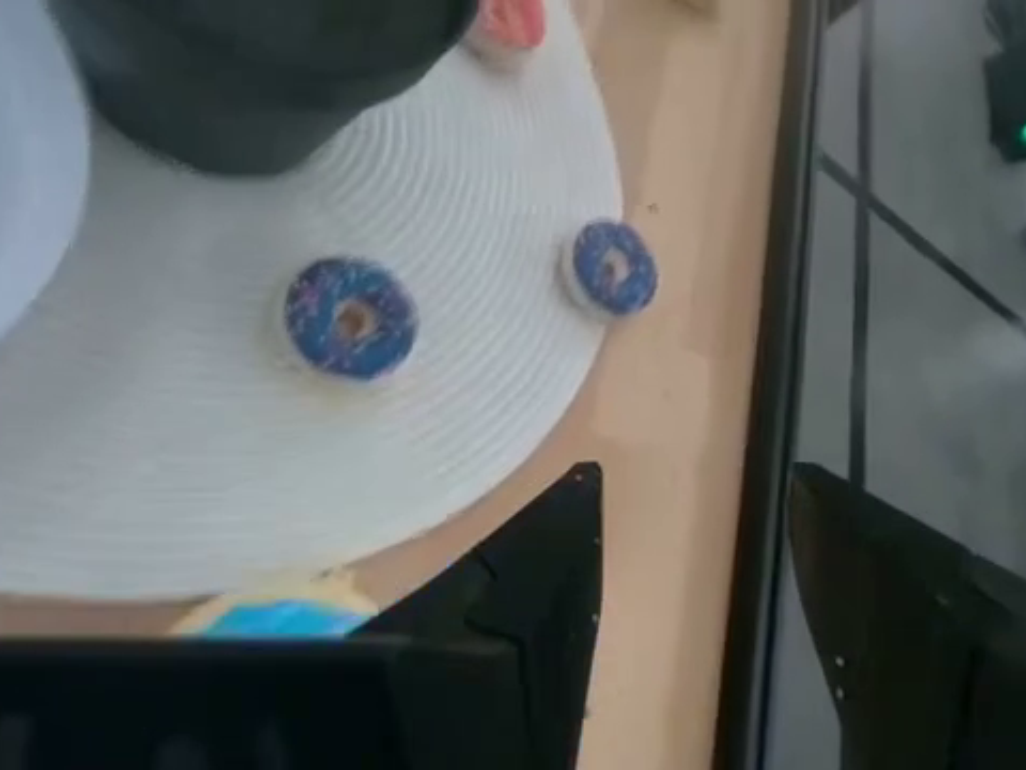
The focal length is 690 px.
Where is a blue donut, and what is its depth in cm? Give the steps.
Pixel: (349, 313)
Edge pixels: (284, 302), (415, 332)
Span in the image = √((415 − 284)² + (332 − 302)²) = 134 px
Actual span ≈ 4.5 cm
Distance = focal length × actual span ÷ span in the image = 690 × 4.5 ÷ 134 = 23.2 cm
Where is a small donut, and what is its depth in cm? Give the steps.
Pixel: (605, 259)
Edge pixels: (585, 226), (629, 314)
Span in the image = √((629 − 585)² + (314 − 226)²) = 98 px
Actual span ≈ 4.6 cm
Distance = focal length × actual span ÷ span in the image = 690 × 4.6 ÷ 98 = 32.4 cm
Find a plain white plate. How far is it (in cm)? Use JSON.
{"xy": [11, 137], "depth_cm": 20.1}
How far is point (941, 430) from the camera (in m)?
2.482
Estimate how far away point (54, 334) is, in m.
0.205
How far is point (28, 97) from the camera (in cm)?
20.3
